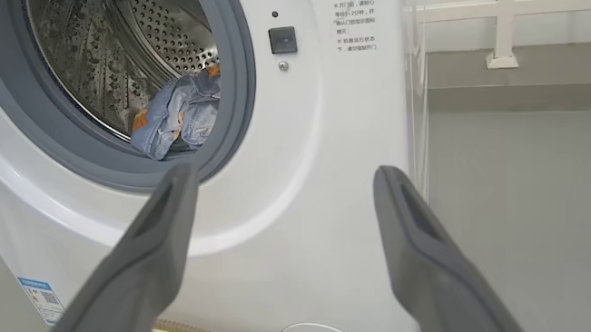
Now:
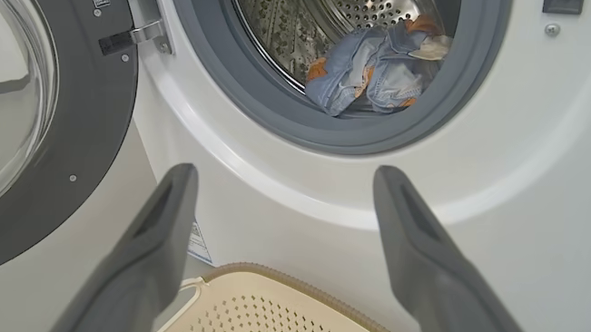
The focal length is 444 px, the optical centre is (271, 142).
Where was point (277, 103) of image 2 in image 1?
[104, 157]
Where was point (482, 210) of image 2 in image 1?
[275, 218]
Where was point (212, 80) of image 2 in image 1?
[36, 146]
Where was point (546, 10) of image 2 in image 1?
[274, 52]
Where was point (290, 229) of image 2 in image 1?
hidden
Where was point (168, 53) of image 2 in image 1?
out of view
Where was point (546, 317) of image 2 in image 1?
[350, 292]
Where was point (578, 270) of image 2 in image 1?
[357, 247]
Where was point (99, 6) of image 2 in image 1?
out of view
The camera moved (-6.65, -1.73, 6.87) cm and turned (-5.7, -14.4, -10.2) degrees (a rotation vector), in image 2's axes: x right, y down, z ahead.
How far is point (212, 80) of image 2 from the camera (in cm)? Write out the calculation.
In image 1: (36, 146)
Lens distortion: small
With the camera's turn undone = (36, 146) rotated by (5.7, 14.4, 10.2) degrees = (169, 74)
Disparity in x = 169 − 212 = -43 px
Pixels from centre = 169 − 271 = -102 px
Depth = (focal length × move right − pixels from centre × move ahead) ÷ disparity = (444 × (-6.65) − (-102) × 6.87) ÷ (-43) = (-2952.6 − (-700.74)) ÷ (-43) = -2251.86 ÷ (-43) = 52.4 cm
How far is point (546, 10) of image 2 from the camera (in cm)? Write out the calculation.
In image 1: (274, 52)
Lens distortion: small
With the camera's turn undone = (274, 52) rotated by (5.7, 14.4, 10.2) degrees = (411, 13)
Disparity in x = 411 − 546 = -135 px
Pixels from centre = 411 − 271 = 140 px
Depth = (focal length × move right − pixels from centre × move ahead) ÷ disparity = (444 × (-6.65) − 140 × 6.87) ÷ (-135) = (-2952.6 − 961.8) ÷ (-135) = -3914.4 ÷ (-135) = 29.0 cm
